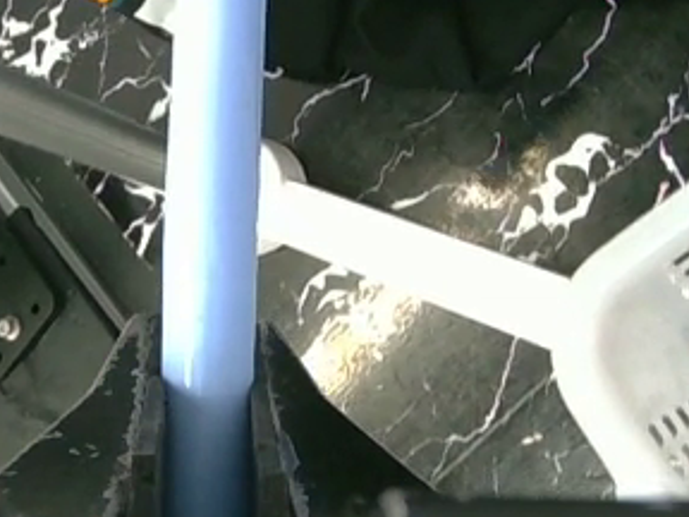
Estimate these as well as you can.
Which object has the greater depth, the point at (549, 235) or the point at (99, 77)?
The point at (99, 77).
Which object has the greater depth, the point at (553, 147) or the point at (113, 422)?
The point at (553, 147).
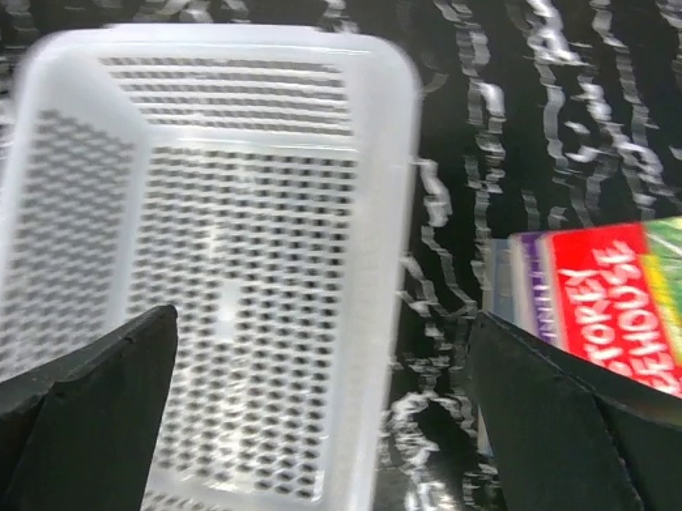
Which object has the greater depth, the point at (299, 205) or the point at (401, 177)?
The point at (299, 205).
Which object has the greater depth, the point at (55, 4) or the point at (161, 68)?
The point at (55, 4).
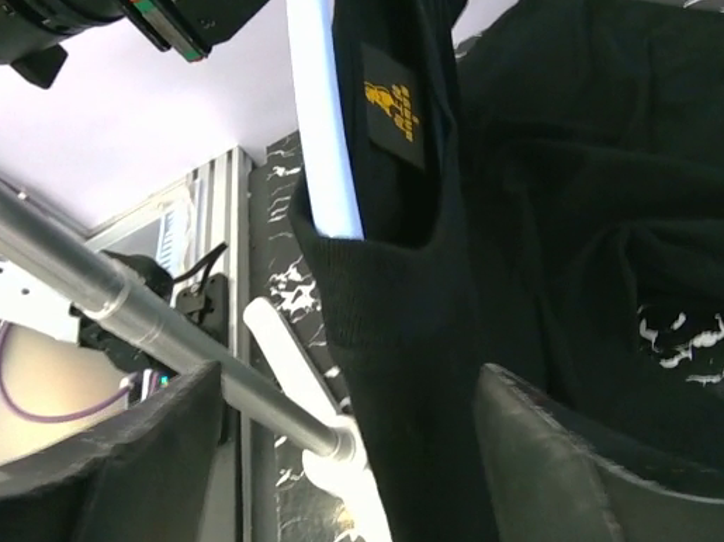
Which object has the greater depth, the point at (248, 188) or the point at (79, 503)?
The point at (248, 188).
Which object has the greater depth, the point at (182, 524) or the point at (556, 223)?
The point at (556, 223).
